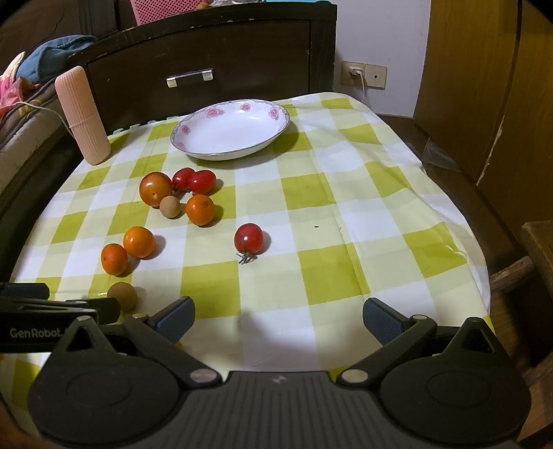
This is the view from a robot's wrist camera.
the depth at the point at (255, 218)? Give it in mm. It's 275 millimeters away.
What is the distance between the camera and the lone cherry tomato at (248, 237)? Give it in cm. 23.3 centimeters, roughly.
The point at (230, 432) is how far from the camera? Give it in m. Roughly 0.038 meters.
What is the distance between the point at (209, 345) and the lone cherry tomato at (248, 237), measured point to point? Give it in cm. roughly 10.1 centimeters
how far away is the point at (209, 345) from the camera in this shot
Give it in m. 0.190 meters, roughly.
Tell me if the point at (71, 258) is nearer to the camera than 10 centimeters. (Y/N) N
